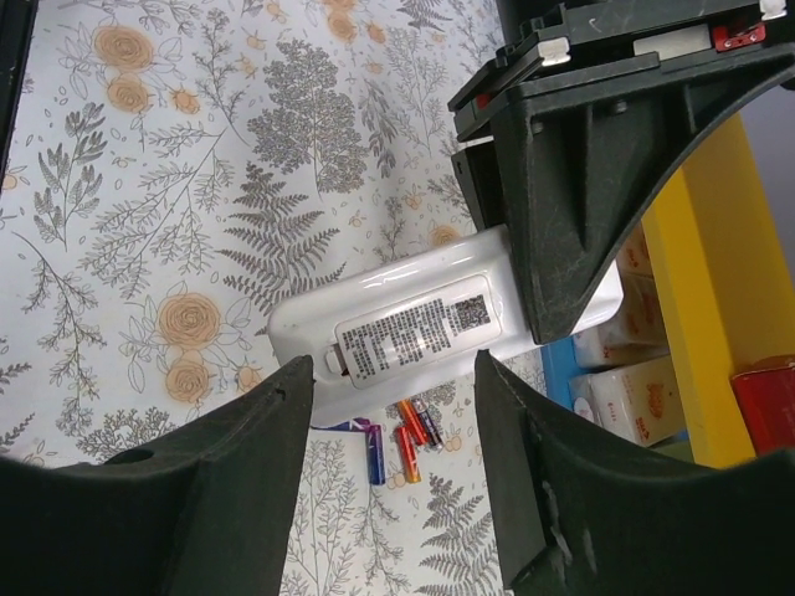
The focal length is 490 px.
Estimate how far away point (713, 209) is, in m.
0.432
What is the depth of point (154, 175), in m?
0.347
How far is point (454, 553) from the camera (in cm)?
37.5
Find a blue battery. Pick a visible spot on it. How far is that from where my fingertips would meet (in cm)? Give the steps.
Where the fingertips would meet: pixel (393, 366), depth ≈ 14.9 cm
Blue battery: pixel (377, 468), depth ≈ 35.6 cm
Forward = object depth − fingertip depth = 35.6 − 14.9 = 20.7 cm
Right of the fingertips ≈ -1.4 cm
Down from the fingertips ≈ 10.2 cm
Total distance = √(forward² + right² + down²) = √(20.7² + (-1.4)² + 10.2²) = 23.1 cm
